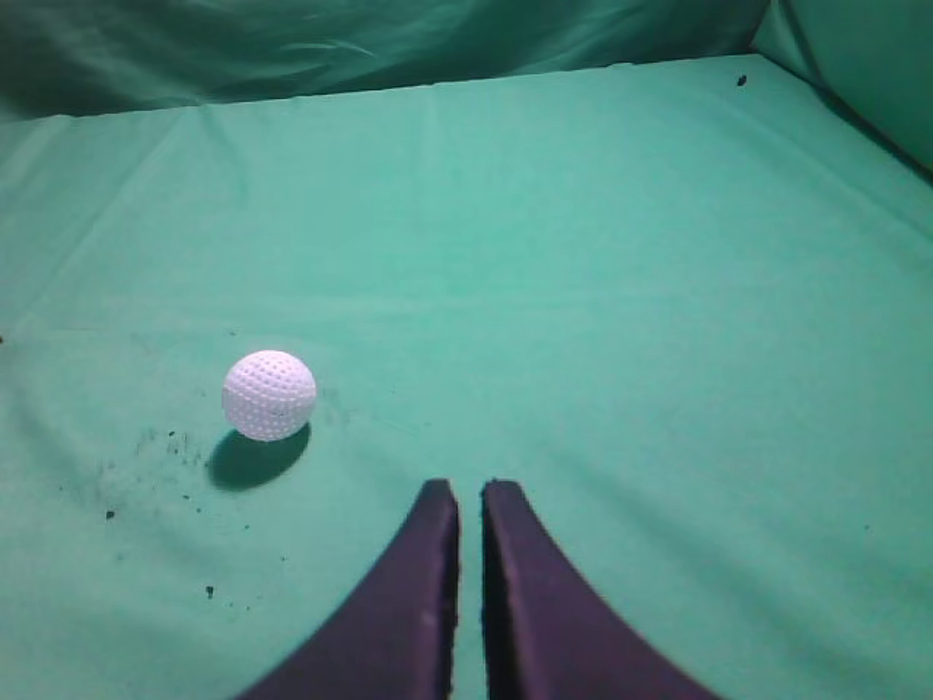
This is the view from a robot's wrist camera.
### Along the gripper's forward direction, how far do the fingertips have left to the ball?
around 165 millimeters

### pointing line of jaws within 50 millimeters of the ball
no

